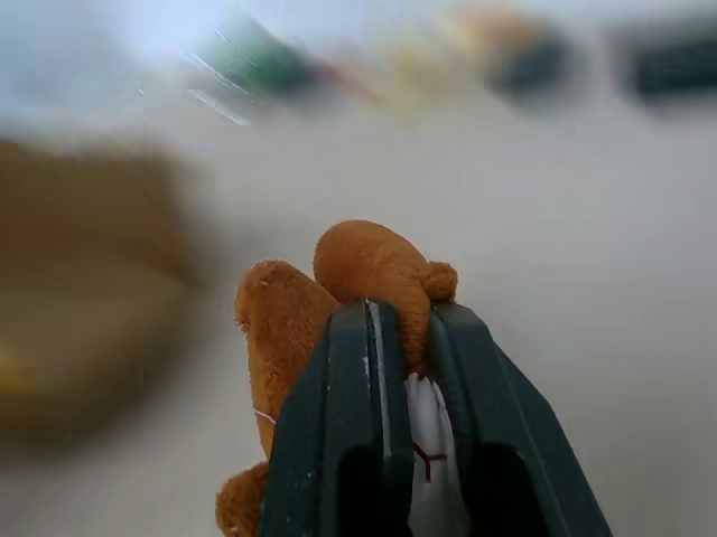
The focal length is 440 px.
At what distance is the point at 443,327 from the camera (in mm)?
77

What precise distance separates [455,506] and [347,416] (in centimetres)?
2.2

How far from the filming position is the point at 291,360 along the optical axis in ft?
0.31

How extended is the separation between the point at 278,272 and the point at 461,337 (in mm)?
47

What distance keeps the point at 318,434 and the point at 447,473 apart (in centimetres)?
2.1

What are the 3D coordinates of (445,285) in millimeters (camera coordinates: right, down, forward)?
(19, 3, 92)

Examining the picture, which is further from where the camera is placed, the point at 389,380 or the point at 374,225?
the point at 374,225

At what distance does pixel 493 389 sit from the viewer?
2.61 inches

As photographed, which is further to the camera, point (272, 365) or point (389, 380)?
point (272, 365)

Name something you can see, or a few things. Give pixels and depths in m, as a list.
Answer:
- orange-brown plush [337, 280]: 0.106 m

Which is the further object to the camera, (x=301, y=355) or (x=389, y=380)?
(x=301, y=355)

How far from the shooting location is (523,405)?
0.07 metres

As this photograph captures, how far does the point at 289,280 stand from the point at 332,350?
0.113 ft

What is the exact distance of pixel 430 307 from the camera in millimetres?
88

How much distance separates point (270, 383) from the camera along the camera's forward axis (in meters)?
0.09

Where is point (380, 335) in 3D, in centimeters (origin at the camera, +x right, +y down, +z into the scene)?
(0.4, 1.1, 7.5)

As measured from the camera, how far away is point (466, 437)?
6.2 cm

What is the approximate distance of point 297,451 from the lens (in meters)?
0.06
